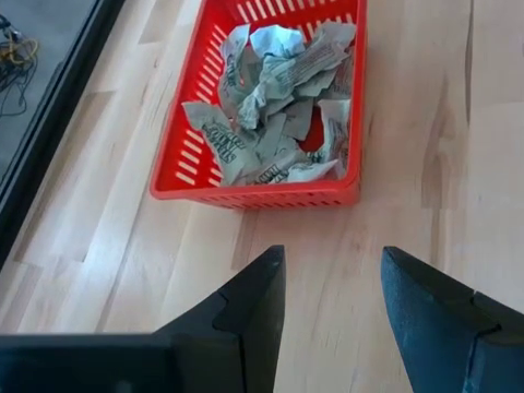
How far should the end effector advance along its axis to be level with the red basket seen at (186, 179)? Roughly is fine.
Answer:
Still 10 cm.
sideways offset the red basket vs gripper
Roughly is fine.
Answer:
8 cm to the left, more or less.
